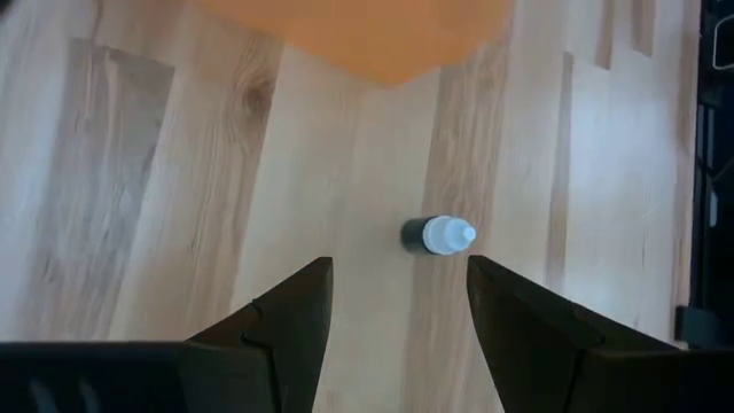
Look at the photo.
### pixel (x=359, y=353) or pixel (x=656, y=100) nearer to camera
Pixel (x=359, y=353).

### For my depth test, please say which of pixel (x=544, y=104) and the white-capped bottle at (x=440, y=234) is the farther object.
Pixel (x=544, y=104).

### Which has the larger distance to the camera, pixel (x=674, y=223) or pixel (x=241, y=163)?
Pixel (x=674, y=223).

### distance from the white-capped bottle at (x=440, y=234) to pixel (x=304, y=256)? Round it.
0.07 meters.

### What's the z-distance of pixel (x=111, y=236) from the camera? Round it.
0.15 meters.

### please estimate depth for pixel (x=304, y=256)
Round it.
0.18 meters.

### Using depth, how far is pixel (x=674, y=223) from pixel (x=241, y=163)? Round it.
0.31 meters.

